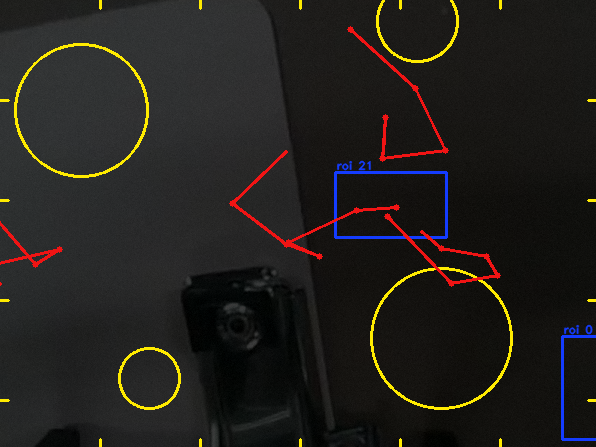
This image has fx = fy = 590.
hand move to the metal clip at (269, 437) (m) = 0.005 to the right, 0.011 up and 0.022 back
